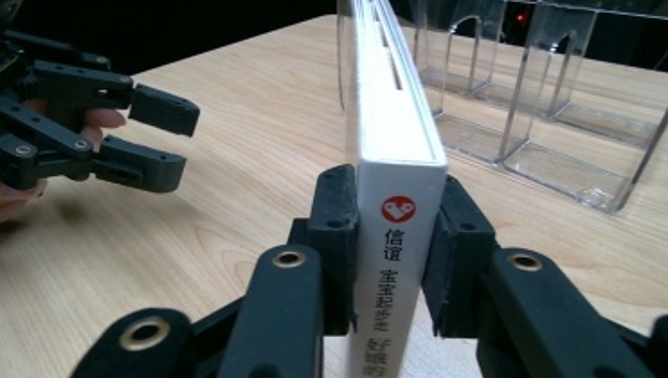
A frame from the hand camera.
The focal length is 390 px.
Between the book at column 395, row 179 and the spot at column 103, row 292, the distance is 20.7 cm.
The segment joining the spot at column 586, row 166 and the spot at column 564, row 180 has a length of 2.9 cm.
Seen from the camera, of the spot at column 51, row 63 and the book at column 395, row 179 the further one is the spot at column 51, row 63.
The spot at column 200, row 359 and the spot at column 514, row 204 sit about 23.4 cm from each other.
Along the camera's viewing axis, the spot at column 384, row 260 is 8.4 cm out.
